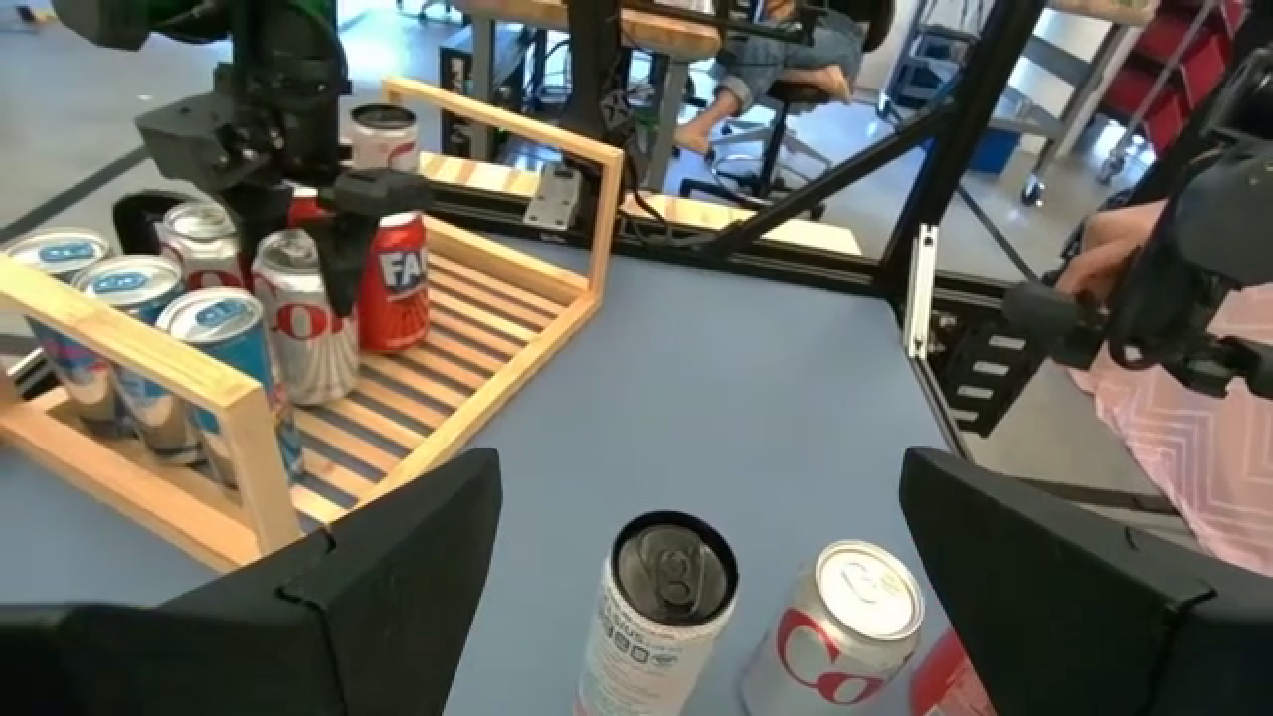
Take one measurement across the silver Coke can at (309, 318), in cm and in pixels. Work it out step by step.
Actual size ≈ 13.0 cm
Opposite edges: (281, 230), (335, 399)
Apparent size = √((335 − 281)² + (399 − 230)²) = 177 px
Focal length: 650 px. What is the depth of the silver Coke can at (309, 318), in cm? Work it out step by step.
Depth = focal length × actual size ÷ apparent size = 650 × 13.0 ÷ 177 = 47.7 cm
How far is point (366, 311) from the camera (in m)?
0.511
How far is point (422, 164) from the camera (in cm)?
84.1
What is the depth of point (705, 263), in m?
0.795
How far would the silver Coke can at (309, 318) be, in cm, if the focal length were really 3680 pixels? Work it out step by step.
Depth = focal length × actual size ÷ apparent size = 3680 × 13.0 ÷ 177 = 270.3 cm
